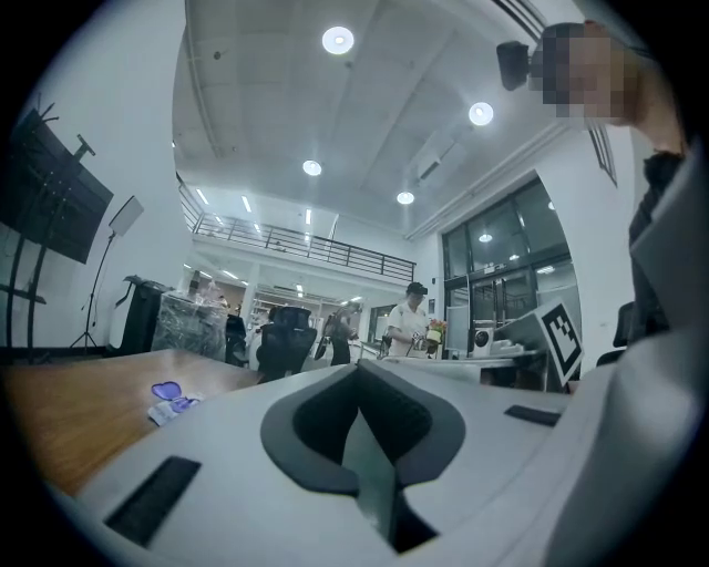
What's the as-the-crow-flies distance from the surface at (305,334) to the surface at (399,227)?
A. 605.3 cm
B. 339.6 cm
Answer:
A
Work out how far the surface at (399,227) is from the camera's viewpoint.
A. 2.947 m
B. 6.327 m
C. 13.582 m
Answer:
B
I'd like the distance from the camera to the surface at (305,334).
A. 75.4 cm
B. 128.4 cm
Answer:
B
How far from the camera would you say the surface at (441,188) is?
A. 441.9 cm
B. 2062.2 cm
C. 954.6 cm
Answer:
A
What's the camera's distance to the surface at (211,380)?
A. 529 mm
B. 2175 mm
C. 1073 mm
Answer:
A
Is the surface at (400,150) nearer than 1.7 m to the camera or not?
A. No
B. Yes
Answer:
A
